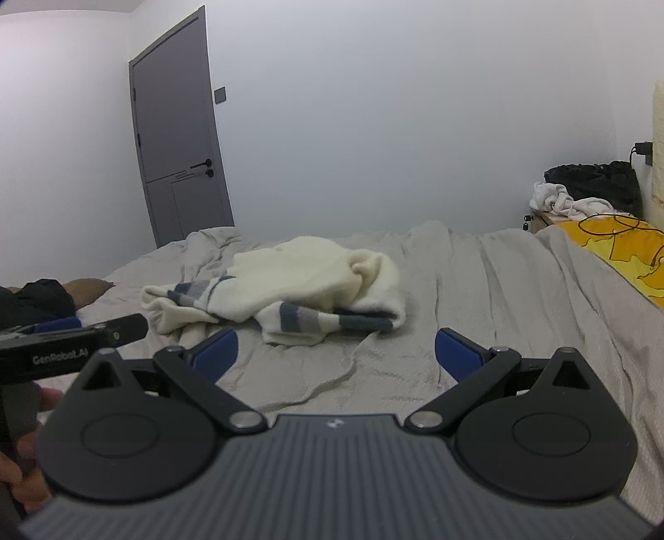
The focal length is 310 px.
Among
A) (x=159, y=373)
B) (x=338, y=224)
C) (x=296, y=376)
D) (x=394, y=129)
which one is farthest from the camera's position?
(x=338, y=224)

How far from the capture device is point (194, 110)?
1543 mm

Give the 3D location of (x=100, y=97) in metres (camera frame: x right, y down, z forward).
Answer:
(-1.687, -1.164, 1.459)

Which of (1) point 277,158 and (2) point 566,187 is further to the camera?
(1) point 277,158

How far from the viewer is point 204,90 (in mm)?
1468

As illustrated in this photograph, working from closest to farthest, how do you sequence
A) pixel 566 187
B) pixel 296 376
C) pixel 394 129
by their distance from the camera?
pixel 296 376 < pixel 566 187 < pixel 394 129

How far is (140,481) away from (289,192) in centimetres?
148.6

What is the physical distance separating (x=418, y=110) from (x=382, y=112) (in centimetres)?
15.3

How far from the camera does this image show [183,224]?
187.7 centimetres

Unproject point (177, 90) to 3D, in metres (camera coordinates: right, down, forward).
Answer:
(-1.016, -1.085, 1.542)

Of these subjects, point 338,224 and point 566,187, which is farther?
point 338,224

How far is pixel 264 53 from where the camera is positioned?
124.5cm

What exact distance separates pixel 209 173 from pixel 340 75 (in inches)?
37.09

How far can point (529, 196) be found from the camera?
1031mm

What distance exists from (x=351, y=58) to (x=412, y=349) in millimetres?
1201

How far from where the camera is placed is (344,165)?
51.08 inches

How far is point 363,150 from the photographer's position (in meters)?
1.241

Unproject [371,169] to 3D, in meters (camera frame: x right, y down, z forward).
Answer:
(0.145, -0.388, 1.256)

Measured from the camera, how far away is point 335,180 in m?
1.339

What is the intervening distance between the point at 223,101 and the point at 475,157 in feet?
4.282

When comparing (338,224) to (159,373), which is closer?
(159,373)

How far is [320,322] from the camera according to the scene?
476mm

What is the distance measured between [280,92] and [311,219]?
2.123 feet
